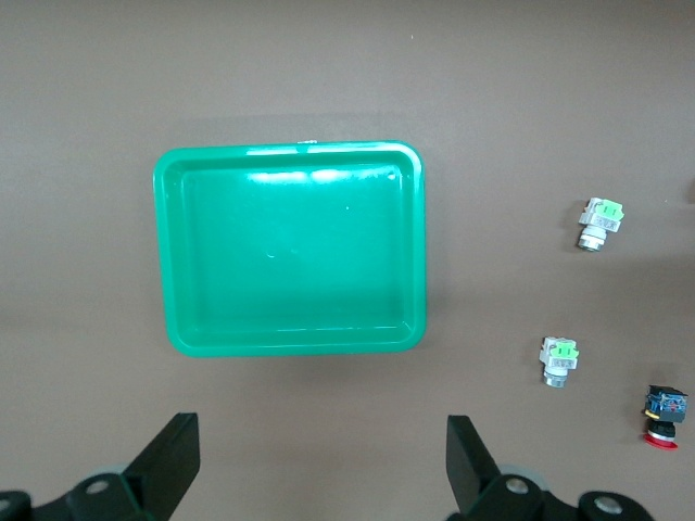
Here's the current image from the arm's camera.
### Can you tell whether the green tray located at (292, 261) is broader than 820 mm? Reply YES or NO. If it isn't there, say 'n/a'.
NO.

